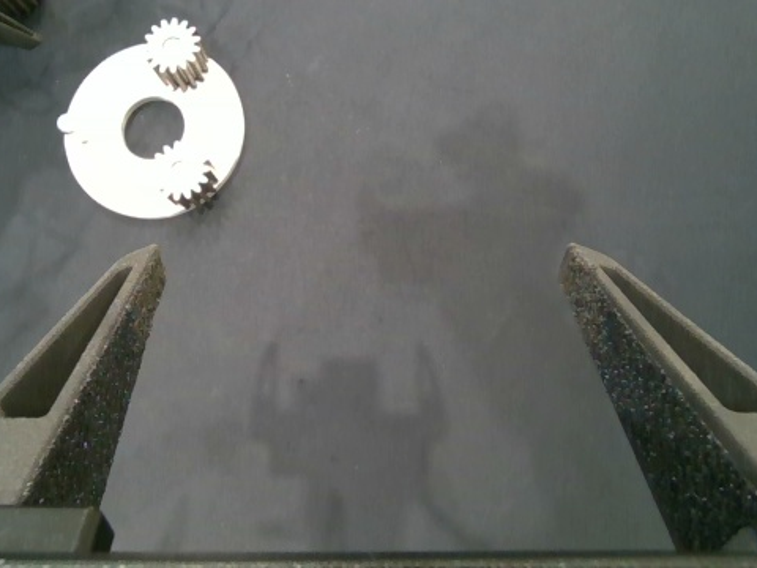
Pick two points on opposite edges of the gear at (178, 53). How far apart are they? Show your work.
Physical size ≈ 3.8 cm
Edge pixels: (156, 70), (199, 38)
Size in the image = √((199 − 156)² + (70 − 38)²) = 54 px
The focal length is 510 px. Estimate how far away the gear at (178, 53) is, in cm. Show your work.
Distance from the camera = focal length × physical size / size in the image = 510 × 3.8 / 54 = 35.9 cm
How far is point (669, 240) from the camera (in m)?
0.357
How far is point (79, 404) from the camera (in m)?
0.081
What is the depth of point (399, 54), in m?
0.387
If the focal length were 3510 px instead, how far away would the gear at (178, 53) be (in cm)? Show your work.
Distance from the camera = focal length × physical size / size in the image = 3510 × 3.8 / 54 = 247.0 cm
